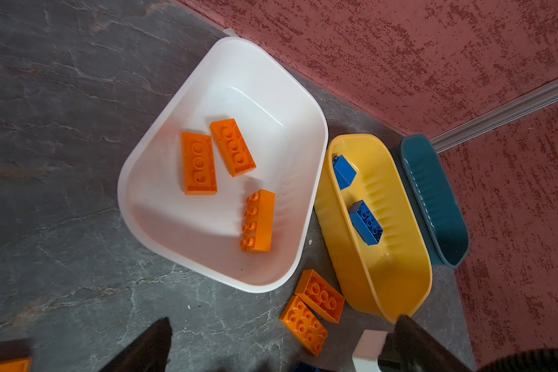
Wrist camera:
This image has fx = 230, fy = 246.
Could you tell me the width of the white container at [239, 86]? Answer in mm. Digits only. -> 164
closest to cam between the blue brick at [344, 171] and the white container at [239, 86]? -> white container
Compute the depth of the orange brick at [225, 130] in camera coordinates. Answer in mm. Digits only. -> 275
what length is the orange brick at [225, 130]
Answer in mm. Digits only. -> 67
Could you tell me how far apart the orange brick at [225, 130] and the white container at [239, 86] really are? Answer in mm. Digits only. -> 72
